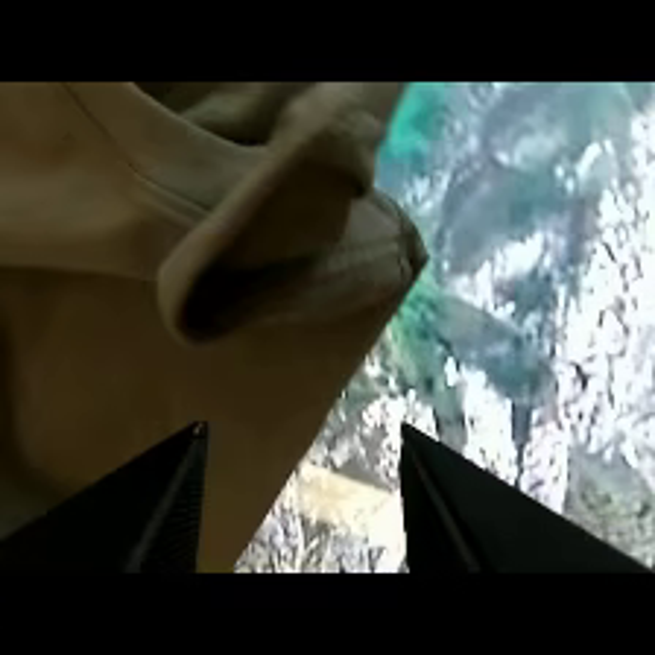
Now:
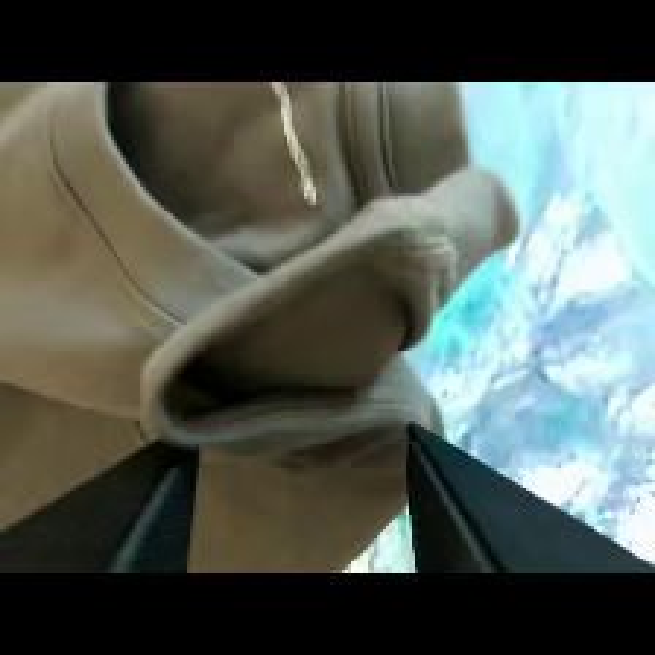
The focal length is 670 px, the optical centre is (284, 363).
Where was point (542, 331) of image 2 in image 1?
[486, 124]
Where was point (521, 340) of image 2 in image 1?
[471, 137]
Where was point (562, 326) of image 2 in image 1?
[505, 113]
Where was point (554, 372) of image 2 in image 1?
[504, 157]
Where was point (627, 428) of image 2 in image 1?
[573, 190]
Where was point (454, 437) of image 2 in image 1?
[430, 234]
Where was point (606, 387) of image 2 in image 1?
[551, 158]
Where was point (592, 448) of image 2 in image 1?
[547, 215]
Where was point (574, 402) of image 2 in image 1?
[526, 178]
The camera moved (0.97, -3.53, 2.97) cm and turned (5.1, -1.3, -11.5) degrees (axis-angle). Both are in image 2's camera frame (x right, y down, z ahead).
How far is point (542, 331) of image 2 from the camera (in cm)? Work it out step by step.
Same point in image 1: (486, 124)
Lens distortion: small
Without the rotation = (486, 124) rotated by (-5.1, 1.3, 11.5) degrees = (535, 233)
Shift in y = 233 - 331 = -98 px
Pixels from centre = 233 - 363 = -130 px
Depth = (focal length · move down - pixels from centre · move ahead) / shift = (670 · (-3.53) - (-130) · 2.97) / (-98) = (-2365.1 - (-386.1)) / (-98) = -1979 / (-98) = 20.2 cm
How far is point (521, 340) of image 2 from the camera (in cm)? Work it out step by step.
Same point in image 1: (471, 137)
Lens distortion: small
Without the rotation = (471, 137) rotated by (-5.1, 1.3, 11.5) degrees = (518, 242)
Shift in y = 242 - 340 = -98 px
Pixels from centre = 242 - 363 = -121 px
Depth = (focal length · move down - pixels from centre · move ahead) / shift = (670 · (-3.53) - (-121) · 2.97) / (-98) = (-2365.1 - (-359.37)) / (-98) = -2005.73 / (-98) = 20.5 cm
